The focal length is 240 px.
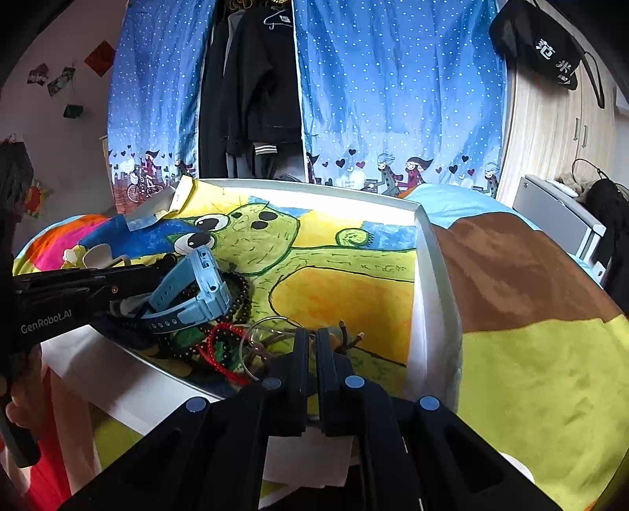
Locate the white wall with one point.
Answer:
[59,157]

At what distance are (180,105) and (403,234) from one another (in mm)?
873

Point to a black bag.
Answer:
(539, 51)

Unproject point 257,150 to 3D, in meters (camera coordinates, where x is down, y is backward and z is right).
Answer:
(-0.471, -0.821, -0.203)

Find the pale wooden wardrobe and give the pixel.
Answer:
[550, 130]

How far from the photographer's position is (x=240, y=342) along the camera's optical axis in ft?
0.464

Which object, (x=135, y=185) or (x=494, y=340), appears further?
(x=135, y=185)

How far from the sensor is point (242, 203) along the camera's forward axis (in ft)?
0.999

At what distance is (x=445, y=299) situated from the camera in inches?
6.03

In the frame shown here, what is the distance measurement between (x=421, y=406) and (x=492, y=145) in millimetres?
779

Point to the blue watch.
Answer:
(197, 291)

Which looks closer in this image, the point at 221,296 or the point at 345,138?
the point at 221,296

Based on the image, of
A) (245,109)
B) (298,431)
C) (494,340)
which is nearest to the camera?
(298,431)

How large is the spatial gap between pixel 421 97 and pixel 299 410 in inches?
30.25

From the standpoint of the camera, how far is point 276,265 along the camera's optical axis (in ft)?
0.722

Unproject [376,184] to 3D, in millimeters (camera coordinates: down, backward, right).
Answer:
(-282, -711, 207)

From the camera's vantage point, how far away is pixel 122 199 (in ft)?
2.982

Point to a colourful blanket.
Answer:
(531, 354)

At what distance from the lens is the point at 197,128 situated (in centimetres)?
70.4

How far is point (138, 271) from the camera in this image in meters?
0.136

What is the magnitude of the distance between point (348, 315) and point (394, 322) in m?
0.036

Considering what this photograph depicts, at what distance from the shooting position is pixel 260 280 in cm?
20.4
